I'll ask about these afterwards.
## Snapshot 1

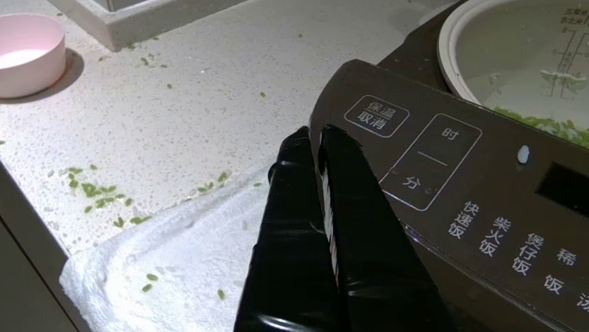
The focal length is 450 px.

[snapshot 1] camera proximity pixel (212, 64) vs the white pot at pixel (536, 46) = The white pot at pixel (536, 46)
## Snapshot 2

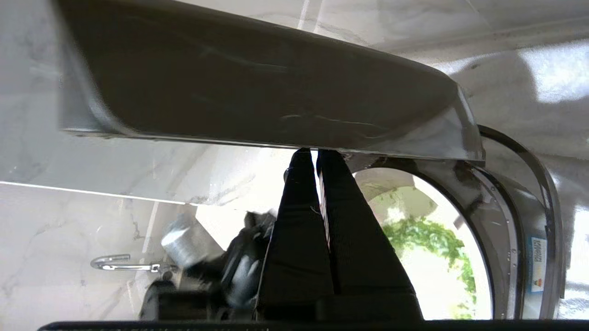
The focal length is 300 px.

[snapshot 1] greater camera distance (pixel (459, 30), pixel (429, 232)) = Pixel (459, 30)
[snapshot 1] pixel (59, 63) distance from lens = 490 mm
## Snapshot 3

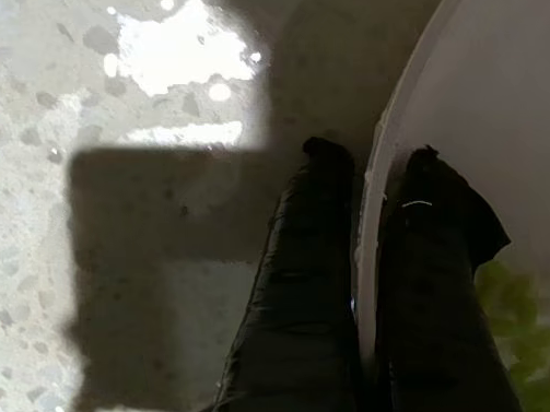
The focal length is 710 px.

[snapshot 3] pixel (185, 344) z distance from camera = 128 mm
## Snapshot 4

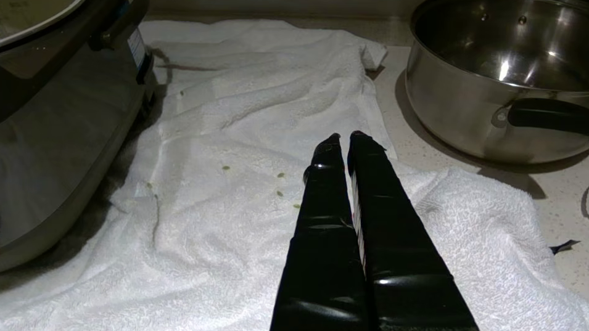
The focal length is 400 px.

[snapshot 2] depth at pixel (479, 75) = 386 mm
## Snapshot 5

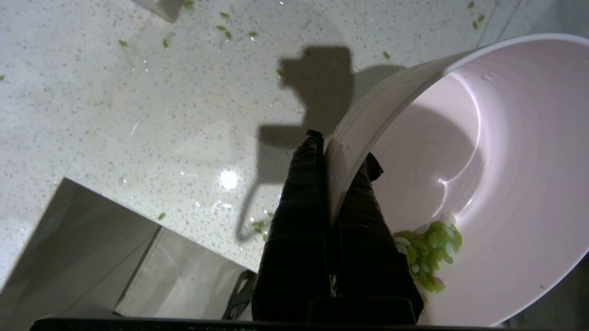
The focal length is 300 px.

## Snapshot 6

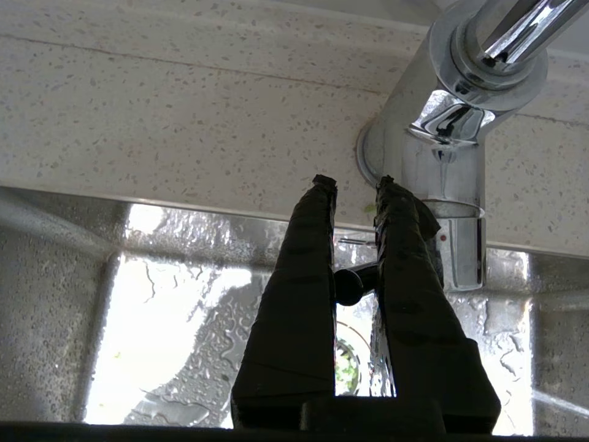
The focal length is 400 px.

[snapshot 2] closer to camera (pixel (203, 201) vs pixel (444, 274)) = Pixel (444, 274)
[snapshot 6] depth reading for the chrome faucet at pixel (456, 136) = 155 mm
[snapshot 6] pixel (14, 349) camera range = 294 mm
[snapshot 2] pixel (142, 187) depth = 653 mm
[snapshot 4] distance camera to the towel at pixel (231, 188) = 415 mm
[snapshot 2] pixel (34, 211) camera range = 1030 mm
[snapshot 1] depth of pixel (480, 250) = 140 mm
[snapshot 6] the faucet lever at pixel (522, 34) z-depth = 114 mm
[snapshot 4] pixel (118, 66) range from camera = 412 mm
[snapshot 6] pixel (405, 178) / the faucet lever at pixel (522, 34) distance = 67 mm
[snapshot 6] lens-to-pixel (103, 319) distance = 400 mm
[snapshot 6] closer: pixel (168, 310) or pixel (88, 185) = Pixel (88, 185)
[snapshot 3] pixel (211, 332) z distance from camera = 128 mm
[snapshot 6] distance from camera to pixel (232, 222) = 253 mm
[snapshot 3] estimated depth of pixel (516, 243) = 144 mm
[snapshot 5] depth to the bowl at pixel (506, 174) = 149 mm
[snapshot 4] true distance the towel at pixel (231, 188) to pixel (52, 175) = 157 mm
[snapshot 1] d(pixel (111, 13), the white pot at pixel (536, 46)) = 462 mm
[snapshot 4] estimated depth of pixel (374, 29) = 637 mm
